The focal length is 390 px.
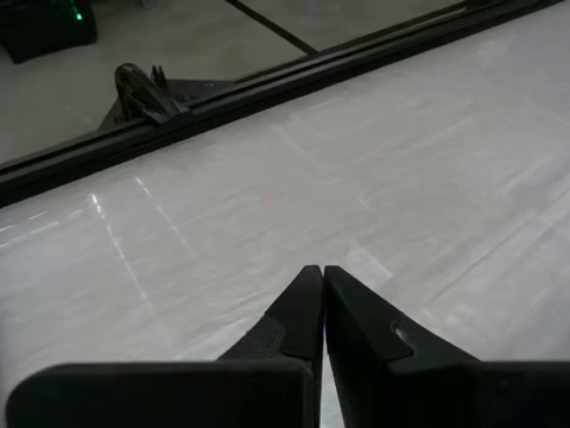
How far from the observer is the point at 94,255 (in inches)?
9.03

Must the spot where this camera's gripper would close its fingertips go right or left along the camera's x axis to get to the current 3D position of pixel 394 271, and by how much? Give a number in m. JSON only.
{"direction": "right", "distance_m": 0.053}

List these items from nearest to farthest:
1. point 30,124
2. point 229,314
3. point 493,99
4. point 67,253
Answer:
point 229,314, point 67,253, point 493,99, point 30,124

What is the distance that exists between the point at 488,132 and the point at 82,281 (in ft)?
1.02

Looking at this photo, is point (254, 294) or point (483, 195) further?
point (483, 195)

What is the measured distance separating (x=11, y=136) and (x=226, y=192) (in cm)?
178.6

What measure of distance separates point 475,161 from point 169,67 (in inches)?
78.27

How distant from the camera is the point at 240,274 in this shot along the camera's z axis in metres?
0.22

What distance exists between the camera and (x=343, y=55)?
1.187 ft

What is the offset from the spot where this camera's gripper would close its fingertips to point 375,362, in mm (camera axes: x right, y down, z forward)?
(4, 4, -48)

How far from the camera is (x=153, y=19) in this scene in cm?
235.4

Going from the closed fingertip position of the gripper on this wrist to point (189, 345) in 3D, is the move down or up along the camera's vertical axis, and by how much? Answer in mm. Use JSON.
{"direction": "down", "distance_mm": 46}

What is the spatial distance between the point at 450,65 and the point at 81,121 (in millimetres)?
1709

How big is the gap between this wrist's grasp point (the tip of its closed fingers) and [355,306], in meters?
0.03

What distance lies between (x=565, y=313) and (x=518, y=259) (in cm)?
3.7

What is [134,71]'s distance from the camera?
0.968ft

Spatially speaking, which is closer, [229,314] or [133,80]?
[229,314]

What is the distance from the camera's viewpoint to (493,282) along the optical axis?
0.21 metres

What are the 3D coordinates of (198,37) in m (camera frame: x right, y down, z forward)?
(-0.493, -1.007, 2.200)

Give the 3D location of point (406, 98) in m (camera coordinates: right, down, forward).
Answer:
(0.107, -0.102, 0.339)

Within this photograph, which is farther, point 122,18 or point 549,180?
point 122,18

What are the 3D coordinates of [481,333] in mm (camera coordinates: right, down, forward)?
(101, 61, 195)

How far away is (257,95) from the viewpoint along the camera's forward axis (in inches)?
12.61

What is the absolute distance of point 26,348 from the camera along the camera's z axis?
0.628 ft

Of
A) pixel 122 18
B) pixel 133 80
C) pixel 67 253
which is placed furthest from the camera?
pixel 122 18

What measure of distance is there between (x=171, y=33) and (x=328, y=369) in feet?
7.99

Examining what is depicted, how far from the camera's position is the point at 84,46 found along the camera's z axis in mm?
2130
